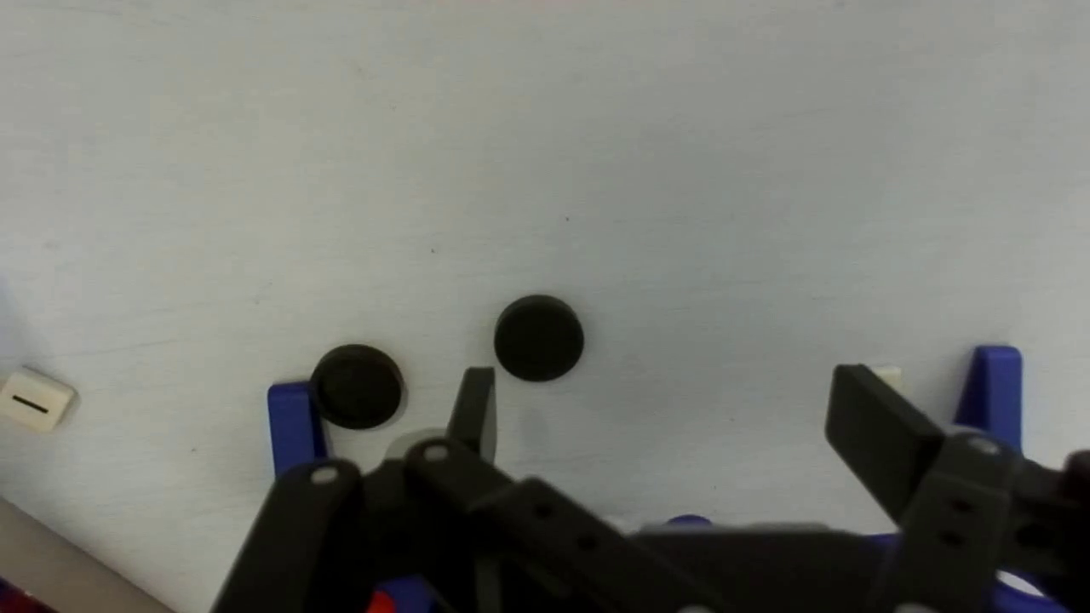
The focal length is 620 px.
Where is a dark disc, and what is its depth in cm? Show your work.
Position in the image: (539, 329)
Edges: (494, 338), (583, 338)
Apparent size = 583 - 494 = 89 px
Actual size: about 3.1 cm
Distance from the camera = focal length * actual size / apparent size = 620 * 3.1 / 89 = 21.6 cm
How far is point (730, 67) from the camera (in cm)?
18.9
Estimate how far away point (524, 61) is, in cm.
18.4
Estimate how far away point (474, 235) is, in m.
0.204
